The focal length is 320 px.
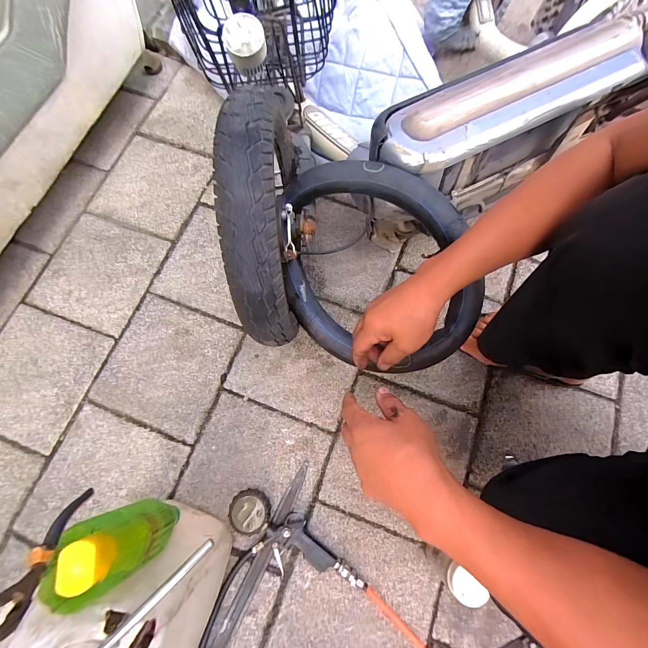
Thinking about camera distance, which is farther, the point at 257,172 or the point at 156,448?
the point at 156,448

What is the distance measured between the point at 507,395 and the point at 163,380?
693 mm

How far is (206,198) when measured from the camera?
0.775 m

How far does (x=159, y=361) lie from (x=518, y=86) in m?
0.805

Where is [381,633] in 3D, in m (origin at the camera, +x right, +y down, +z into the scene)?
(0.094, 0.508, 0.525)

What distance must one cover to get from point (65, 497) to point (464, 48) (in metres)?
1.400

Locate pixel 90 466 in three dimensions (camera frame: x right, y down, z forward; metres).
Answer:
(-0.441, 0.270, 0.605)

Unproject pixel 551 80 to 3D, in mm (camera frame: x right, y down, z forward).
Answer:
(365, -391, 513)

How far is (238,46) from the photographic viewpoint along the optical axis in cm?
44.4

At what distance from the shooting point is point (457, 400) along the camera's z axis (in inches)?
25.02

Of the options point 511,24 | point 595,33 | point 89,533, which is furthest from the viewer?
point 511,24

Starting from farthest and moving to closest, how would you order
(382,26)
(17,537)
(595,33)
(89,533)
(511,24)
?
(511,24)
(382,26)
(17,537)
(595,33)
(89,533)

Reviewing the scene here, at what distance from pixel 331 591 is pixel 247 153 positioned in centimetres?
67.2

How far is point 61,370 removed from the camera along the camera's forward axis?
25.77 inches

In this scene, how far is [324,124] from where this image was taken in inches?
25.07

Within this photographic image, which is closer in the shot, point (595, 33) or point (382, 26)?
point (595, 33)

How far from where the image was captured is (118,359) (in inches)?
26.19

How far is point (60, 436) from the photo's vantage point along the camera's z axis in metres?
0.620

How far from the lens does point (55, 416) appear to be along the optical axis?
630 millimetres

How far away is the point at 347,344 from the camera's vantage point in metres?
0.532

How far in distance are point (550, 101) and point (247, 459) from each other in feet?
2.589

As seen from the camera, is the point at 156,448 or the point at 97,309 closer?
the point at 156,448

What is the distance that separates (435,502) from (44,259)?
0.911 metres
